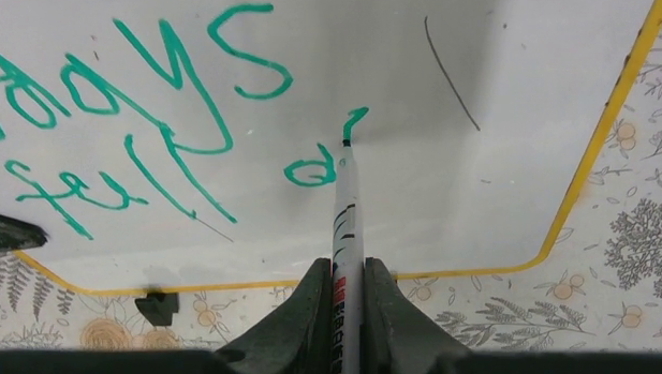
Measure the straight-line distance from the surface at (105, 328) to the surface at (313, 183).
It's about 226 mm.
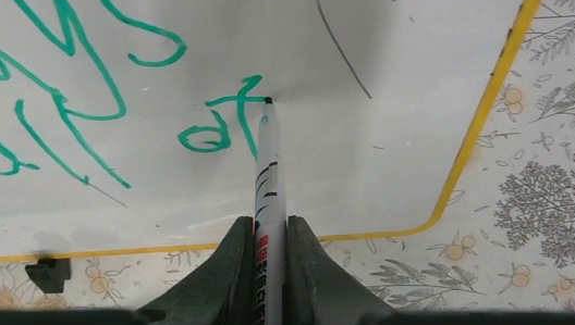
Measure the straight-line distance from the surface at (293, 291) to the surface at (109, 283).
It's about 255 mm.
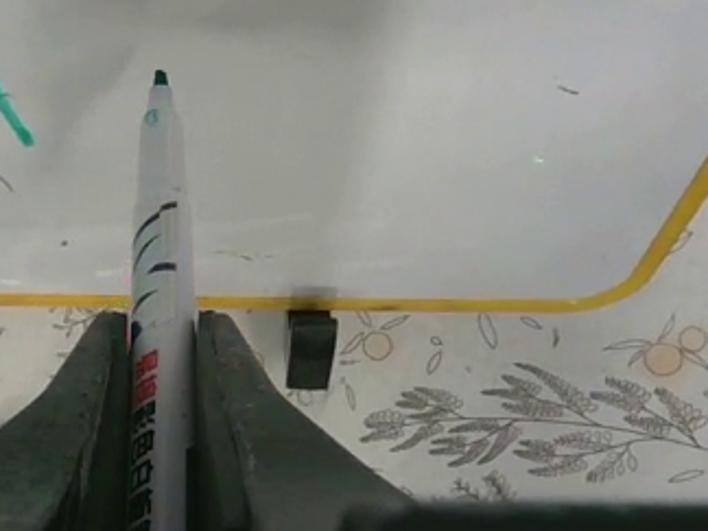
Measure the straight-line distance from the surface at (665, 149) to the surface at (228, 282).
It's about 118 mm.
